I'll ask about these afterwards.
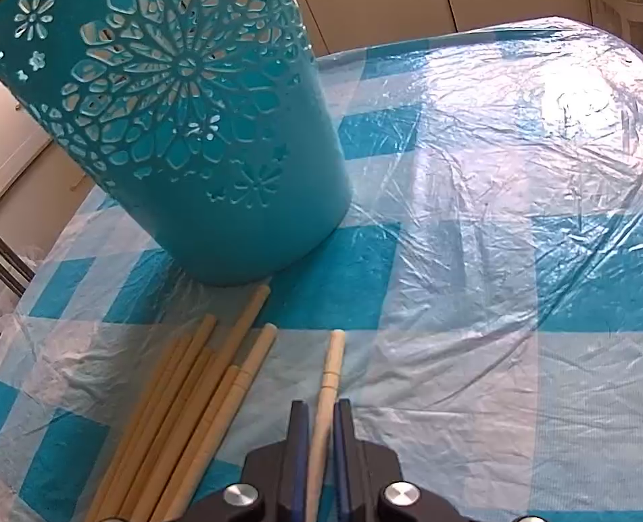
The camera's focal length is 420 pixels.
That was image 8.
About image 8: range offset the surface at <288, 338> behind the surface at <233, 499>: 0.087 m
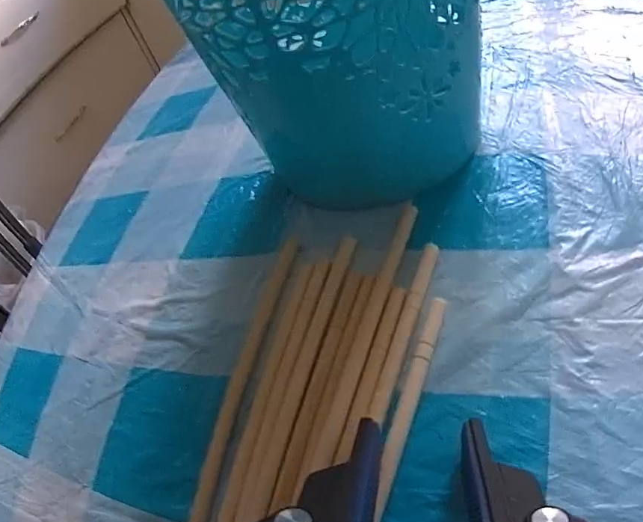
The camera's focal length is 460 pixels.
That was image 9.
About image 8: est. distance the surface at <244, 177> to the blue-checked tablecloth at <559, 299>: 0.121 m
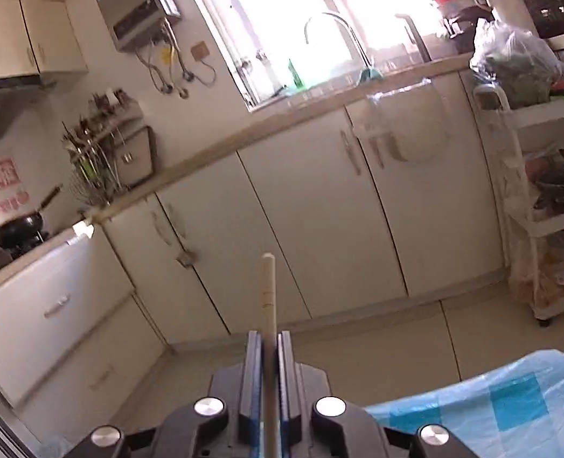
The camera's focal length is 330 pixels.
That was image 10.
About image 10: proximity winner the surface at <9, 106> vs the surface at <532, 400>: the surface at <532, 400>
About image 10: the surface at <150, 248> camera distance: 1.265 m
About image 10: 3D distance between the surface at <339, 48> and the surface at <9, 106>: 1.586 m
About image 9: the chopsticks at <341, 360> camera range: 0.149 m
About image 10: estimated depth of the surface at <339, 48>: 1.364 m
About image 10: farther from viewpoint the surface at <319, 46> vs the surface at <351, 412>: the surface at <319, 46>
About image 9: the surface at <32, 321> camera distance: 0.240 m
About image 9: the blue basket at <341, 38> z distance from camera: 0.131 m
